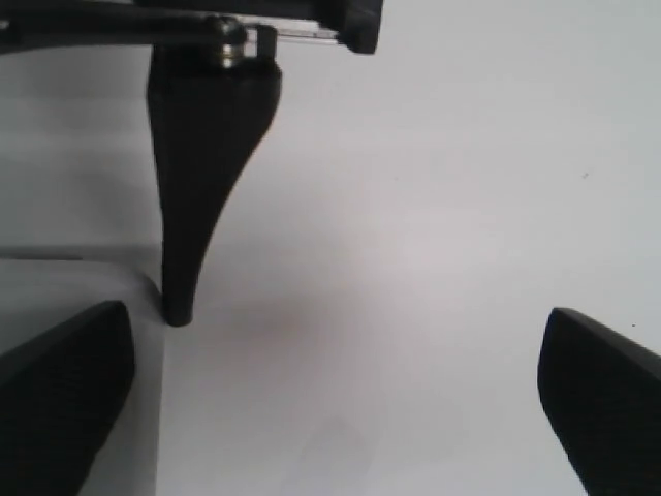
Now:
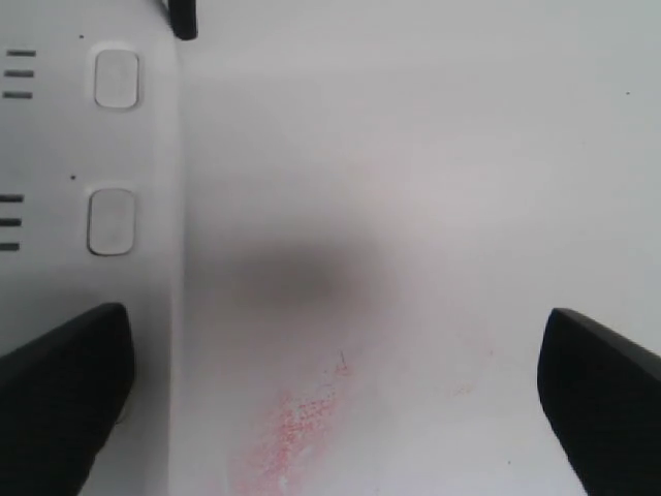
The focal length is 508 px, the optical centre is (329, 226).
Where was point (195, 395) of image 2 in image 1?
out of view
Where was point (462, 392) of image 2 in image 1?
out of view
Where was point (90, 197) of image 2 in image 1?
out of view
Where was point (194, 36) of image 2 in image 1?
[186, 320]
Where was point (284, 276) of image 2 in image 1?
out of view
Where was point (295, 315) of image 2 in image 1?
out of view
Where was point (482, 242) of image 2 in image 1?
out of view
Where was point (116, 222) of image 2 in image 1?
out of view
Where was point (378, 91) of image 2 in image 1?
[378, 334]
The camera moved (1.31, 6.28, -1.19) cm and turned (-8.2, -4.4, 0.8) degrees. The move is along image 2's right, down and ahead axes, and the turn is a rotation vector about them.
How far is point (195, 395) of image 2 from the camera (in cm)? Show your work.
Same point in image 1: out of view, so can't triangulate
Depth by eye ≈ 15.7 cm
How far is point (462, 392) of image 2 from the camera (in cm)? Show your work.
Same point in image 1: out of view, so can't triangulate
Depth by eye ≈ 17.4 cm
